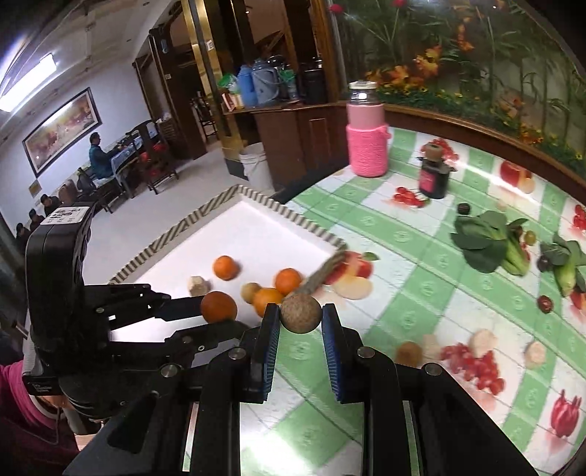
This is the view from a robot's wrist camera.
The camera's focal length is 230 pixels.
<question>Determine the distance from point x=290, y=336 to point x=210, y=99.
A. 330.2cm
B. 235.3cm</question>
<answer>B</answer>
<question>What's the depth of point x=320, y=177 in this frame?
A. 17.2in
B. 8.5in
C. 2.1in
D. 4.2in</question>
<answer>A</answer>
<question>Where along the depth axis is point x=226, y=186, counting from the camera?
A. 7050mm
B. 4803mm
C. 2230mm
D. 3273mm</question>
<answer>C</answer>
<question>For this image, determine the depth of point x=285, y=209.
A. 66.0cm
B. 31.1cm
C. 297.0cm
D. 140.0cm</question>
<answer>B</answer>
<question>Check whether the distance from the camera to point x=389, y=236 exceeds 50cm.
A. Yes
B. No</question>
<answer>B</answer>
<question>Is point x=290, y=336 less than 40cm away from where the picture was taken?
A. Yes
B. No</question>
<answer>A</answer>
